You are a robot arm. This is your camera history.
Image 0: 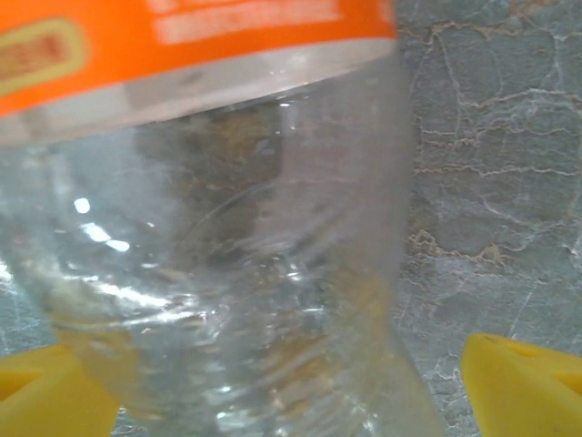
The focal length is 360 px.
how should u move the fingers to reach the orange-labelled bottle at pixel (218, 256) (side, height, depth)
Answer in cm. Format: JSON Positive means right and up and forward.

{"right_cm": -2, "up_cm": 2, "forward_cm": 1}

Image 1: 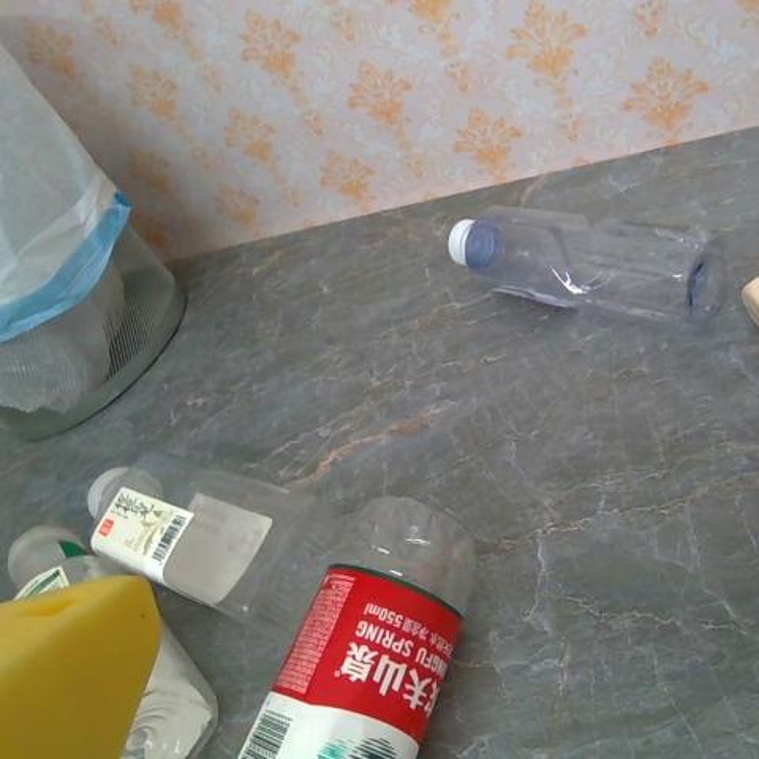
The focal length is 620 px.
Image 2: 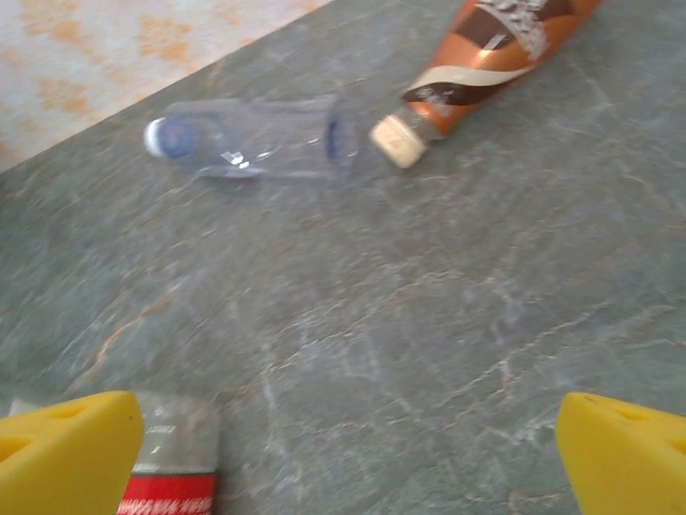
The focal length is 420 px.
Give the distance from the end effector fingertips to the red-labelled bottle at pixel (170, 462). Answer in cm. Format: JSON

{"answer_cm": 16}

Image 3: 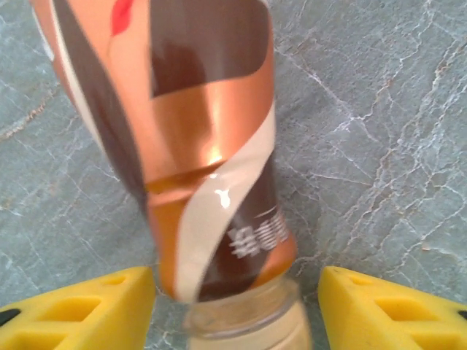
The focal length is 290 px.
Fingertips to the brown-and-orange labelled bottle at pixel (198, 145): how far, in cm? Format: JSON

{"answer_cm": 5}

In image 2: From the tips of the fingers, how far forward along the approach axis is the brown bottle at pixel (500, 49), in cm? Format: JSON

{"answer_cm": 18}

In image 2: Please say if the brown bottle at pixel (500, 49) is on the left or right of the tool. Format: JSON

{"answer": "right"}

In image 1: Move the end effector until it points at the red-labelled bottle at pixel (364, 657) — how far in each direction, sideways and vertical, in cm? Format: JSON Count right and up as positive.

{"right_cm": -4, "up_cm": -13}

